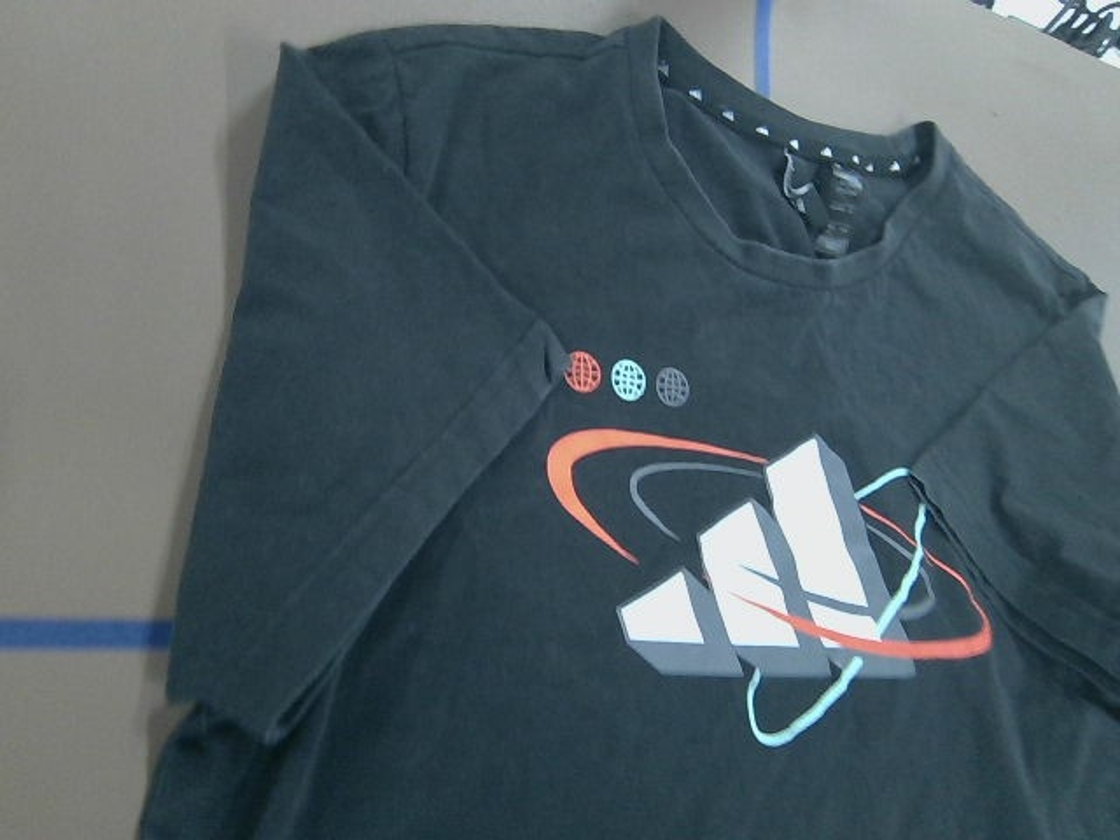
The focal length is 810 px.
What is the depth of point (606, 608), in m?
0.34
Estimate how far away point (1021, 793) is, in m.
0.40
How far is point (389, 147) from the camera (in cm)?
33.6
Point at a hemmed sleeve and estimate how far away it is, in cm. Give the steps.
Location: (382, 371)
Edges: (223, 372), (521, 427)
Span in the image = sqrt((521 - 223)^2 + (427 - 372)^2) = 303 px
True span ≈ 11.5 cm
Distance from the camera = focal length * true span / span in the image = 810 * 11.5 / 303 = 30.7 cm
